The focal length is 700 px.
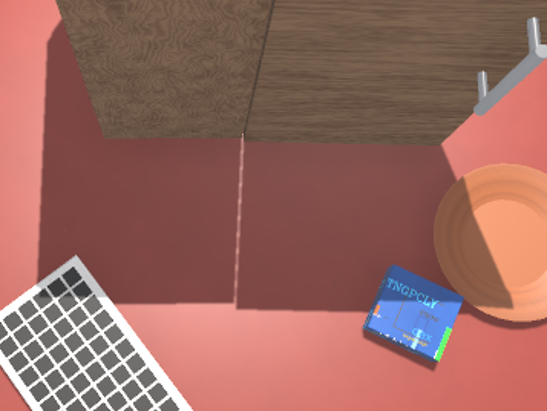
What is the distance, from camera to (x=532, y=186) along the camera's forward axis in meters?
0.813

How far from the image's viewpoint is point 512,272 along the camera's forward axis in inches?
31.27

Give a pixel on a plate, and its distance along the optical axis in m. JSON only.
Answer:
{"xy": [514, 243], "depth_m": 0.803}

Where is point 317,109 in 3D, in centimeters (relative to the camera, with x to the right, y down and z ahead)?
(4.3, -9.6, 70.8)

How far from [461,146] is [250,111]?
0.268 meters

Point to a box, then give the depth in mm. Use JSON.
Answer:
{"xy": [412, 313], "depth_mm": 748}

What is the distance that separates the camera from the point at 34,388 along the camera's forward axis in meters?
0.690

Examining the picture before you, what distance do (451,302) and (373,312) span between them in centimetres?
8.2

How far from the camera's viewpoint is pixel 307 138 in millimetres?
792

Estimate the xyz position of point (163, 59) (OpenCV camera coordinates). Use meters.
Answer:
(-0.095, -0.126, 0.596)

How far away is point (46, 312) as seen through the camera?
0.710 meters

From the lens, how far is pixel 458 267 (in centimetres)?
78.1

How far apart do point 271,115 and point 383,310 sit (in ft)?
0.770

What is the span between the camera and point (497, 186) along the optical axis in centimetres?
81.0

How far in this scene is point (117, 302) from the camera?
2.422 ft
